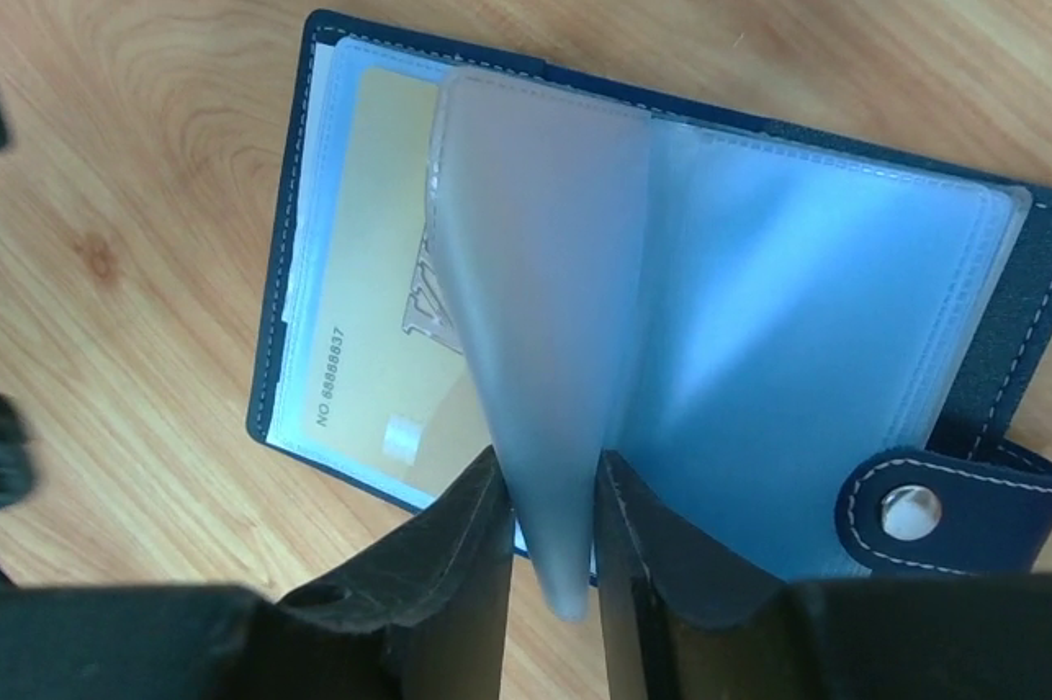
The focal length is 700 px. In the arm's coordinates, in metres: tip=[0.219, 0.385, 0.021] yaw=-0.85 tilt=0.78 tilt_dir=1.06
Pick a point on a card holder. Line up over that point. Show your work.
Card holder: at (877, 365)
Where the gripper would land: (547, 456)
Offset right in the image ~ 0.066 m
Offset up in the image ~ 0.025 m
Image right, in the arm's axes = (cos(yaw), sin(yaw)) = (cos(-0.85), sin(-0.85)) = (0.660, -0.751)
Image up, in the arm's axes = (-sin(yaw), cos(yaw)) = (0.751, 0.660)
Move = offset right * image right + offset up * image up = 0.066 * (0.660, -0.751) + 0.025 * (0.751, 0.660) = (0.062, -0.033) m
Goal = tip + move = (0.219, 0.385) + (0.062, -0.033) = (0.281, 0.352) m
Distance to move = sqrt(0.062**2 + (-0.033)**2) = 0.070 m
Already lined up (within 0.02 m)? 0.070 >= 0.02, so no
